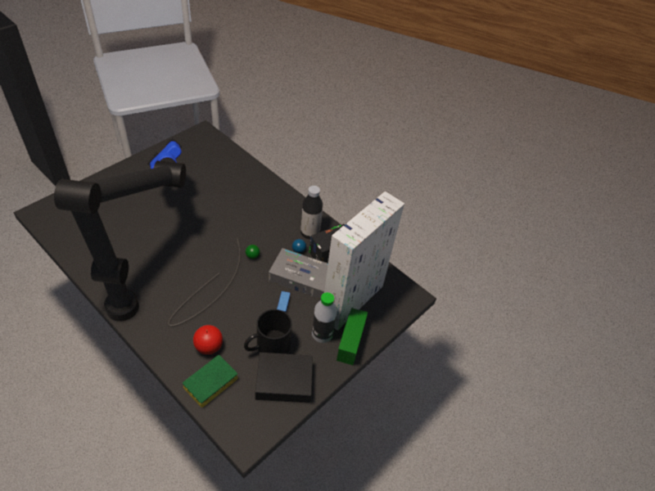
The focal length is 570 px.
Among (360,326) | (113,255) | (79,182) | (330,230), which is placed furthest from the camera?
(330,230)

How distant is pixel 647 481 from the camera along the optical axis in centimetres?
187.1

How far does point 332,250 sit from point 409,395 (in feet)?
3.163

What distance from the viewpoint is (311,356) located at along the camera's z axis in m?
1.327

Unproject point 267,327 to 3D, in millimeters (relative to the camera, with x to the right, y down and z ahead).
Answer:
(-147, 201, 1387)

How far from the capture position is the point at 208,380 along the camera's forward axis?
1.278m

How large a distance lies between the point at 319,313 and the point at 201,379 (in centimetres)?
30.4

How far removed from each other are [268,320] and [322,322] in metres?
0.135

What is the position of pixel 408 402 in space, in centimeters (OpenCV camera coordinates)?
(28.5, 54.9, 198.4)

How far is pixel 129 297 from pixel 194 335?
20.4 centimetres

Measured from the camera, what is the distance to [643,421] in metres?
2.011

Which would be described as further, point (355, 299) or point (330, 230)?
point (330, 230)

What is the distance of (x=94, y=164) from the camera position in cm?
262.7

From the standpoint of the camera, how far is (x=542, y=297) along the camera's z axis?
2.339 m

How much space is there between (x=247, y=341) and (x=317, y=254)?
0.341 m

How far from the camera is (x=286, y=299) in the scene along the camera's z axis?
1.452 metres

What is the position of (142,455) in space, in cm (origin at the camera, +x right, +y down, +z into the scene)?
(-58.5, 66.2, 178.8)

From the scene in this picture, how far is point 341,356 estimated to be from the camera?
134.8 cm

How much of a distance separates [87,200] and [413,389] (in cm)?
135.9

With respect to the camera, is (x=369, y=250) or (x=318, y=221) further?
(x=318, y=221)

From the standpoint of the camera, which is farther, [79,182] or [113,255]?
[113,255]

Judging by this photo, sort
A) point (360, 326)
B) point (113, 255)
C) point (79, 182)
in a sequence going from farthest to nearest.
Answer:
point (360, 326)
point (113, 255)
point (79, 182)

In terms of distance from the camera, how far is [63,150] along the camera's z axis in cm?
266.7
